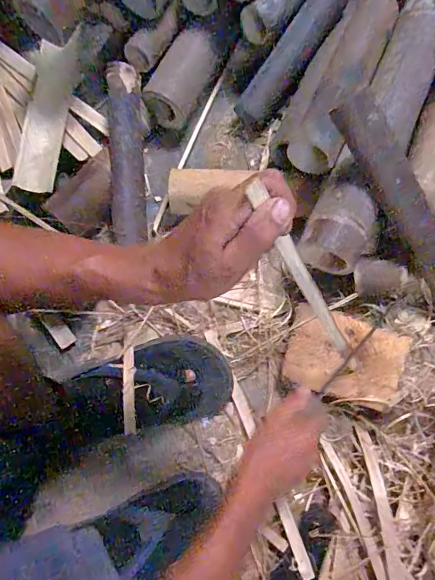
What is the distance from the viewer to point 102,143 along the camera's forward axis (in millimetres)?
684

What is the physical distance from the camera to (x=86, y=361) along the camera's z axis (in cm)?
63.1

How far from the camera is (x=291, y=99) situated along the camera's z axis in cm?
68.9

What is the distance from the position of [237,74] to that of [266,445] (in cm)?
60.2

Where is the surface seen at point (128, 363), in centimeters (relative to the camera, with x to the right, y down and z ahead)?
(-12.0, 10.3, 56.6)

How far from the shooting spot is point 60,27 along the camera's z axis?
0.66m

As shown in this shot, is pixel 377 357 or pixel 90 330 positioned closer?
pixel 377 357

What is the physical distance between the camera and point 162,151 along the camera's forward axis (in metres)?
0.72

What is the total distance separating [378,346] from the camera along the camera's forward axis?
562 mm

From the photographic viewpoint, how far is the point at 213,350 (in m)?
0.61

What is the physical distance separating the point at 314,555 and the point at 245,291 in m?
0.37

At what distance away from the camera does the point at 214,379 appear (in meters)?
0.60

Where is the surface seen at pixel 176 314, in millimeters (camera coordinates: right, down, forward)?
(-61, 41, 633)

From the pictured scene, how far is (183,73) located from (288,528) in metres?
0.71

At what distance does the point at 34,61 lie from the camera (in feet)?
2.30

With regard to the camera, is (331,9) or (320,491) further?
(331,9)

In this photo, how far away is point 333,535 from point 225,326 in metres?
0.32

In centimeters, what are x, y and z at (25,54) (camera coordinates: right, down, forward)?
(-30.4, -37.4, 69.3)

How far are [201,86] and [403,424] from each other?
24.49 inches

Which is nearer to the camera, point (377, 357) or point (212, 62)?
point (377, 357)

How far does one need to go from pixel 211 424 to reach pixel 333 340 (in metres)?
0.21
